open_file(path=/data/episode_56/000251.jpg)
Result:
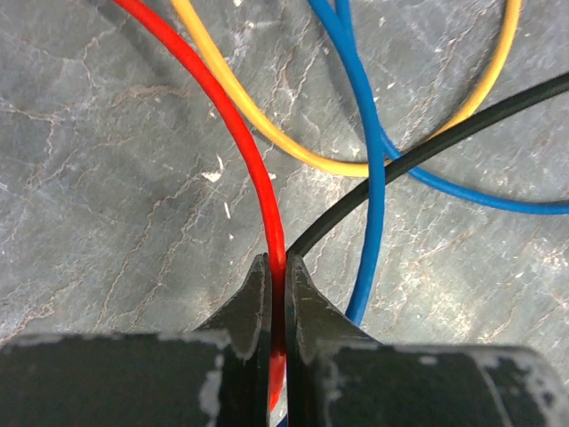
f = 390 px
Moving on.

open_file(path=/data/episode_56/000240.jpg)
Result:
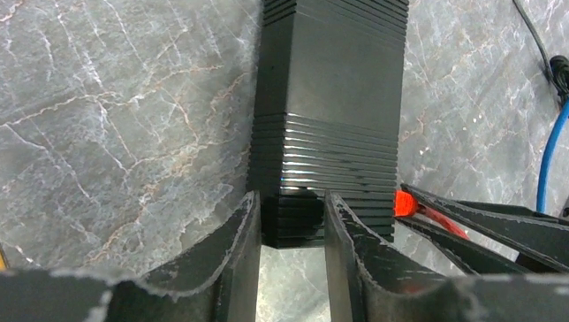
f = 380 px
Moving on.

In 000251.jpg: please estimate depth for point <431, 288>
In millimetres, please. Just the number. 226
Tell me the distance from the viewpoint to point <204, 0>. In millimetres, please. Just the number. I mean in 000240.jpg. 156
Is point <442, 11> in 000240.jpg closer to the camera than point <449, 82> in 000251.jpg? No
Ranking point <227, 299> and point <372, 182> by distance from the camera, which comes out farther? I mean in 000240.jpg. point <372, 182>
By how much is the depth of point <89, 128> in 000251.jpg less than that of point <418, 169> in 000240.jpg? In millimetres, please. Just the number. 78
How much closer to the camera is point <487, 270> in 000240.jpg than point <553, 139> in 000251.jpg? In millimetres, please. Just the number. 50
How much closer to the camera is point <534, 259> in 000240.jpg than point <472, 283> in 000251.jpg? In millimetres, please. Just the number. 74
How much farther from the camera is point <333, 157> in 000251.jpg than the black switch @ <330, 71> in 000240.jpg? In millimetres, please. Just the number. 30
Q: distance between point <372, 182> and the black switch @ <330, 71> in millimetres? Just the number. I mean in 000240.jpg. 52
